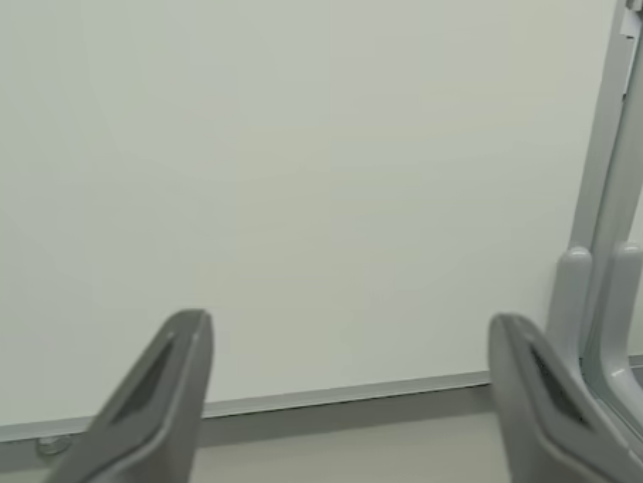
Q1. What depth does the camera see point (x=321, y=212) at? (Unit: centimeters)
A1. Looks like 73.2 centimeters.

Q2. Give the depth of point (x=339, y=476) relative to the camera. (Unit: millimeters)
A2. Estimated at 808 millimeters.

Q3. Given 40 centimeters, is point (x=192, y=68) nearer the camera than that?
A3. no

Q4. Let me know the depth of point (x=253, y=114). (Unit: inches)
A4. About 26.8 inches.

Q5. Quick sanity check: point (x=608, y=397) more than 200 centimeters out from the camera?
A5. no

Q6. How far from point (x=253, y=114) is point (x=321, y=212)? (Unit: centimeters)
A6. That's roughly 12.2 centimeters.

